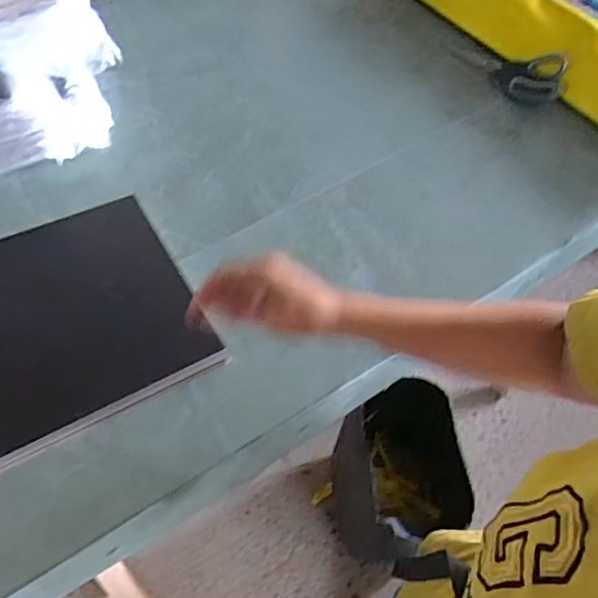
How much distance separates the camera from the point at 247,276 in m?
0.445

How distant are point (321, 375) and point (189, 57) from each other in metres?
0.588

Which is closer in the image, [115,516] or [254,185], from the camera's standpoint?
[115,516]

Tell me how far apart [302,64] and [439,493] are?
93.8 centimetres

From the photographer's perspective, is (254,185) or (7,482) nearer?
(7,482)

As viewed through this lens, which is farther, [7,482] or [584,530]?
[7,482]

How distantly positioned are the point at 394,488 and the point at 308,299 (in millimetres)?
931

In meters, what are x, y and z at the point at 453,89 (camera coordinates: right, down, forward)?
(0.229, -0.311, 0.863)

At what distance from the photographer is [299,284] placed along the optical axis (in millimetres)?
452

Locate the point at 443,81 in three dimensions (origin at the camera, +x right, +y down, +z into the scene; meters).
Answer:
(0.216, -0.326, 0.873)

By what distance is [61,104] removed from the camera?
66.4cm

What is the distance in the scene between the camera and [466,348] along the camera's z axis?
473mm

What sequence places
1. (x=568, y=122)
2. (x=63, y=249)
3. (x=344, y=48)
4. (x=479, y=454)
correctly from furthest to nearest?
(x=479, y=454) → (x=344, y=48) → (x=568, y=122) → (x=63, y=249)

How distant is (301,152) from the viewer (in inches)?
30.49

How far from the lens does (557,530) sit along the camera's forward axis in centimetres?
28.4

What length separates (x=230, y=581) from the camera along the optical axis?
1221 millimetres

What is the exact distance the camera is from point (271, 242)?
67.3 cm

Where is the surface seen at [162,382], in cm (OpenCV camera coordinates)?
(-13.4, 8.2, 53.5)

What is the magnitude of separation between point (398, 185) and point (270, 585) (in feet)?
3.130

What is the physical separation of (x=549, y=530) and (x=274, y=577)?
1.104 meters

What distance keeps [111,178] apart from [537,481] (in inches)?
23.21

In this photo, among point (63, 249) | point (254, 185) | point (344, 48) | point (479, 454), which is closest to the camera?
point (63, 249)

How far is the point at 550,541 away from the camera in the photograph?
284 mm
